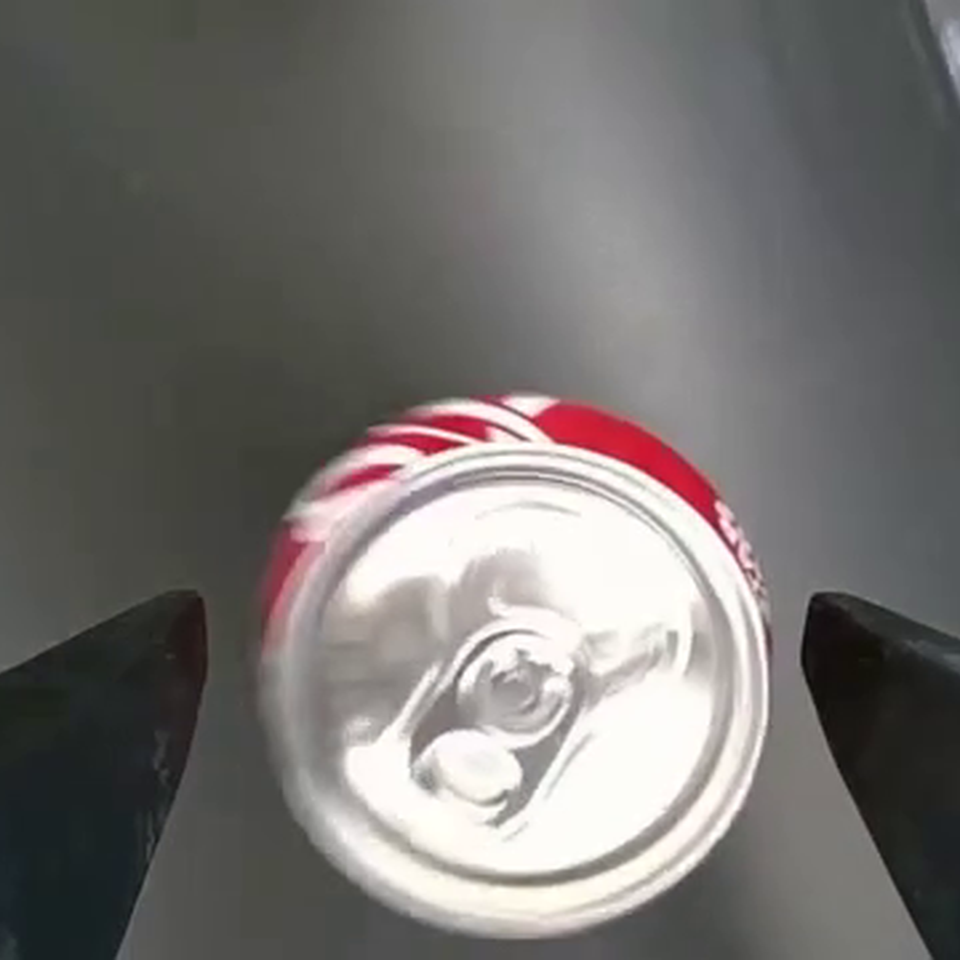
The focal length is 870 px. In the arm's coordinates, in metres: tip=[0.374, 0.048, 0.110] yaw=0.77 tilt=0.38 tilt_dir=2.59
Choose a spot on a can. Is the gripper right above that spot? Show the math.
Can: pixel (513, 662)
Spot straight below the gripper: (505, 635)
Offset right in the image: about 0.001 m
Offset up in the image: about -0.003 m
Image right, in the arm's axes = (cos(yaw), sin(yaw)) = (cos(0.77), sin(0.77)) = (0.718, 0.696)
Image up, in the arm's axes = (-sin(yaw), cos(yaw)) = (-0.696, 0.718)
Move = offset right * image right + offset up * image up = 0.001 * (0.718, 0.696) + (-0.003) * (-0.696, 0.718) = (0.003, -0.001) m
Target = tip + move = (0.374, 0.048) + (0.003, -0.001) = (0.377, 0.047) m
Length of the move = sqrt(0.003^2 + (-0.001)^2) = 0.003 m
Lined up (within 0.02 m)? 0.003 < 0.02, so yes
